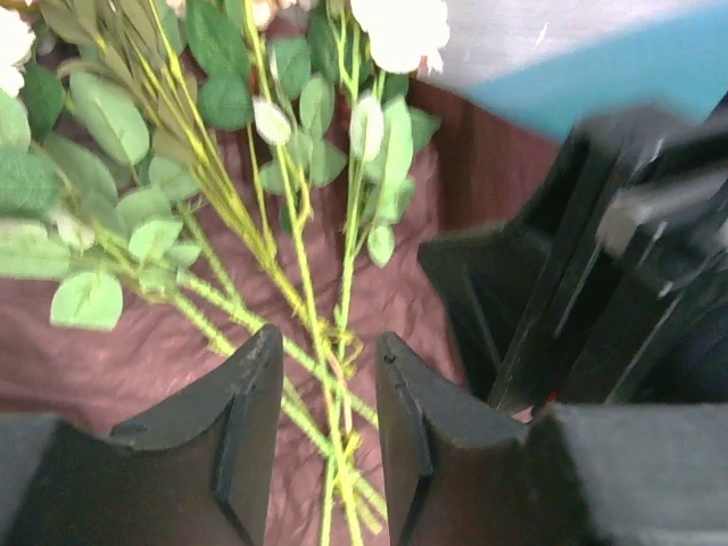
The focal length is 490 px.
In this image, the depth of pixel column 214, row 254 is roughly 29.9 cm.
Pixel column 300, row 395 appears at a camera distance of 33.8 cm.
Of pixel column 567, row 91 and pixel column 436, row 524, the more remote from the camera is pixel column 567, row 91.
Pixel column 372, row 239 appears at a camera distance of 33.2 cm.
The depth at pixel column 230, row 44 is 26.8 cm.
Looking through the camera, pixel column 148, row 323 is about 28.8 cm away.
